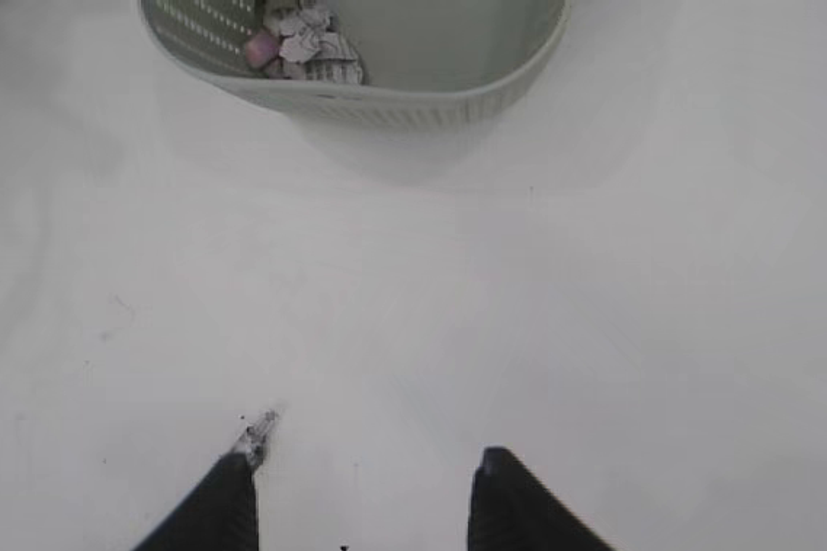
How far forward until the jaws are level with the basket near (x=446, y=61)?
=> roughly 238 mm
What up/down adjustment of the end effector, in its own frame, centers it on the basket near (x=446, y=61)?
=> 46 mm up
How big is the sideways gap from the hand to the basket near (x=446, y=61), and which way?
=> 44 mm to the right
